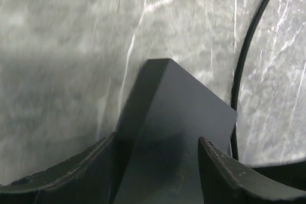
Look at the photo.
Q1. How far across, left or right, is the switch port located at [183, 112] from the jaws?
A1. 0.017 metres to the right

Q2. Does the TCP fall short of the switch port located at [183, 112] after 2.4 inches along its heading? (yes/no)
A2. No

